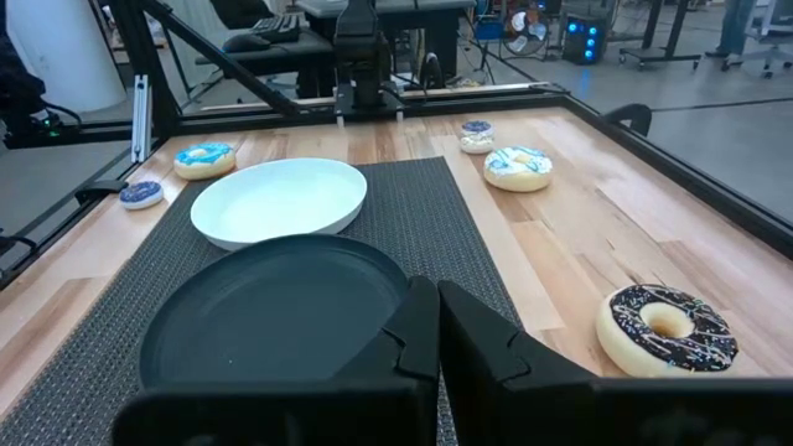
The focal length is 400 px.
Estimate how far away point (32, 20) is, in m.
2.934
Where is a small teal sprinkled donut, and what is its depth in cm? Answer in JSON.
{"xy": [205, 160], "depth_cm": 55.0}
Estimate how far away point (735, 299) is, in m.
0.319
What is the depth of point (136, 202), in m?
0.487
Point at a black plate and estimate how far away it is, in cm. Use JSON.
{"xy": [274, 316], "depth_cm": 31.8}
